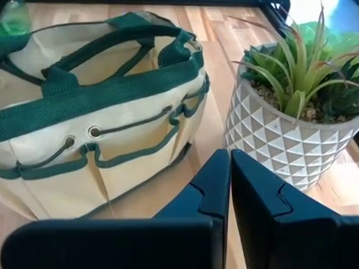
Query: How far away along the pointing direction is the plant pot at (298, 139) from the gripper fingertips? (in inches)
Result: roughly 4.5 in
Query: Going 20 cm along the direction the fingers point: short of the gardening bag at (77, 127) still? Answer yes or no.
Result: no
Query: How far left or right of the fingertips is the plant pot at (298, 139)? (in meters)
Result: right 0.066 m
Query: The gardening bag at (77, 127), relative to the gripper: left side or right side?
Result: left
